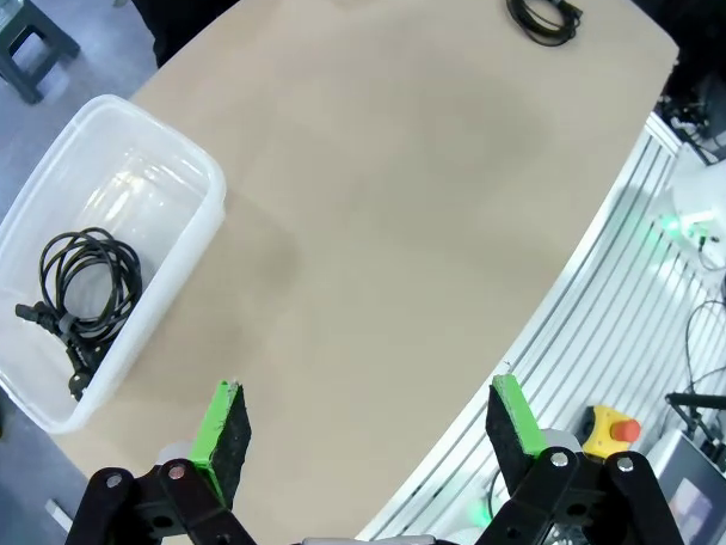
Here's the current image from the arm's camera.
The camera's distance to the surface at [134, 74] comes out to one hundred forty-five centimetres.
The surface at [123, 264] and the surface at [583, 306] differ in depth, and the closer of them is the surface at [123, 264].
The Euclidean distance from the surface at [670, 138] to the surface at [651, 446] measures sixty-four centimetres.
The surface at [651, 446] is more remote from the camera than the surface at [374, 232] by fourteen centimetres.
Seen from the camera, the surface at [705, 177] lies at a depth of sixty-three centimetres.
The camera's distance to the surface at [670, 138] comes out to seventy-four centimetres.
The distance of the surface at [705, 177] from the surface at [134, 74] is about one hundred eighty-eight centimetres.
